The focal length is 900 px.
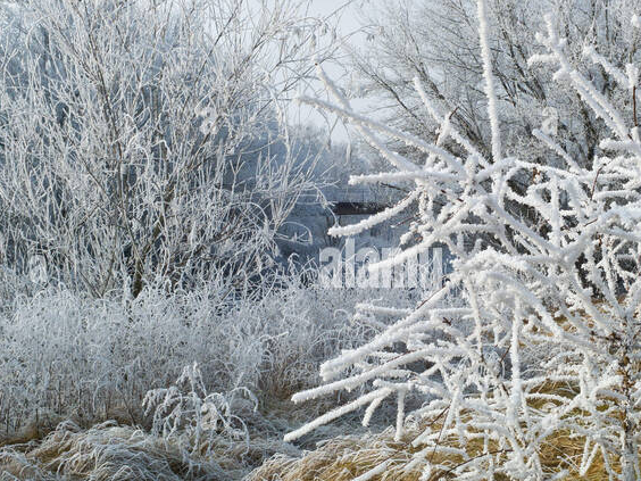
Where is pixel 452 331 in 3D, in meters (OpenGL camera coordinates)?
(0.28, -0.20, -1.90)

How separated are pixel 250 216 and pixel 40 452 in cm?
378

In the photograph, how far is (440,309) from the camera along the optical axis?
1931 millimetres

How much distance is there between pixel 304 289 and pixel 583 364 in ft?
22.4

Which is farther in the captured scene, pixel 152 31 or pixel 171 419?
pixel 152 31

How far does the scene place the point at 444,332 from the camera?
2135mm

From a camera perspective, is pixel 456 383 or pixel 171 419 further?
pixel 171 419

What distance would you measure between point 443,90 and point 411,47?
873 millimetres

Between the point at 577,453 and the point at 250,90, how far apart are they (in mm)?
4761

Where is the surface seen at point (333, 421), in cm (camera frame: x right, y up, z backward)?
(10, -131, -643)

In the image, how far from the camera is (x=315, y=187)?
8360mm

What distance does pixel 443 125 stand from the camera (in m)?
1.81

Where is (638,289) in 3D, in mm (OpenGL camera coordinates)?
(620, -95, -1712)

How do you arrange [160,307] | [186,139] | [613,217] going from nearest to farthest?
[613,217] → [160,307] → [186,139]

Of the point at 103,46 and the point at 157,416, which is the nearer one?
the point at 157,416

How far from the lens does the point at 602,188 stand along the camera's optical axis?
7.39 ft

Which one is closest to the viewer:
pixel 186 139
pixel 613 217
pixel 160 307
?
pixel 613 217

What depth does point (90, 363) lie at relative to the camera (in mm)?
5984

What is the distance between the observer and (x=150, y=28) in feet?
26.3

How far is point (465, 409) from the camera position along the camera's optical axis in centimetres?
216

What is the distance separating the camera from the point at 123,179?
7.69m

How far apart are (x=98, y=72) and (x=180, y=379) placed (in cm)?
299

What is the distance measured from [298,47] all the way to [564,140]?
6831 mm
